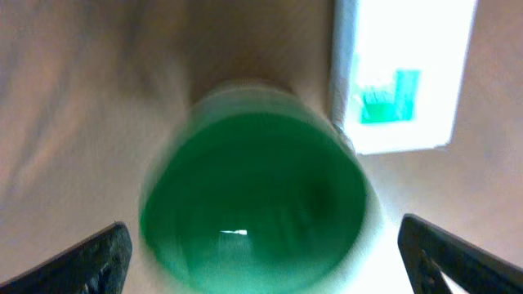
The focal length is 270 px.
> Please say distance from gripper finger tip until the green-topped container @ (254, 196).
2.8 centimetres
